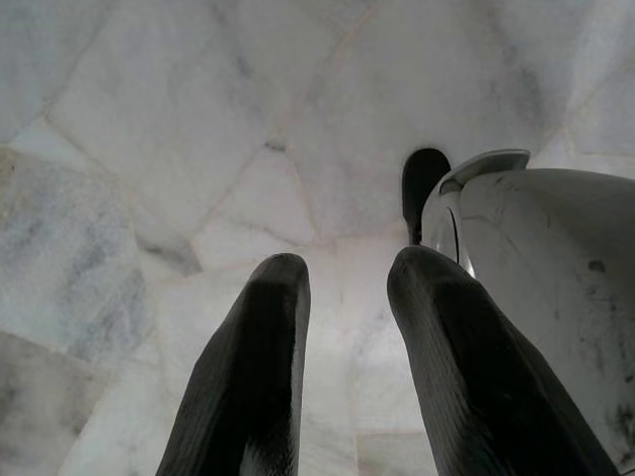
(1) Could you estimate how far the floor at (145, 147) is from the camera, in meters?
Solution: 0.669
(2) From where this photo was taken, how far away is pixel (227, 137), in meters?
Solution: 0.647
(3) What's the range from the camera to pixel (372, 326), in meters?
Solution: 0.665
(4) please estimate depth for pixel (16, 259)
Measure in meters.
Solution: 0.736
